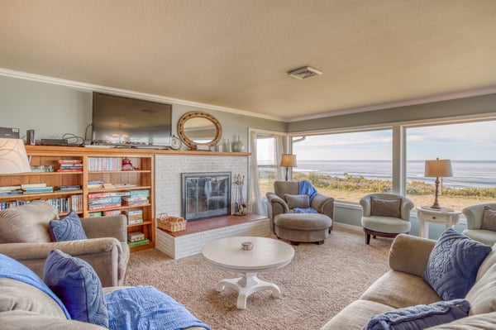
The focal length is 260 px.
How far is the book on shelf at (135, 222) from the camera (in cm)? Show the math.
Edges: (127, 222), (143, 221)
Physical size ≈ 22.7 cm
Size in the image = √((143 − 127)² + (222 − 221)²) = 16 px
Depth = focal length × physical size ÷ size in the image = 260 × 22.7 ÷ 16 = 368.9 cm
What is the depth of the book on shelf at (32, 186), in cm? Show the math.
Edges: (20, 186), (46, 185)
Physical size ≈ 29.6 cm
Size in the image = √((46 − 20)² + (186 − 185)²) = 26 px
Depth = focal length × physical size ÷ size in the image = 260 × 29.6 ÷ 26 = 296.0 cm
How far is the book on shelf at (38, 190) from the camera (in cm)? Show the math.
Edges: (23, 191), (53, 189)
Physical size ≈ 34.3 cm
Size in the image = √((53 − 23)² + (191 − 189)²) = 30 px
Depth = focal length × physical size ÷ size in the image = 260 × 34.3 ÷ 30 = 297.3 cm
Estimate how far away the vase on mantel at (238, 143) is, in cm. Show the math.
Edges: (238, 135), (238, 152)
Physical size ≈ 33.2 cm
Size in the image = 152 − 135 = 17 px
Depth = focal length × physical size ÷ size in the image = 260 × 33.2 ÷ 17 = 507.8 cm
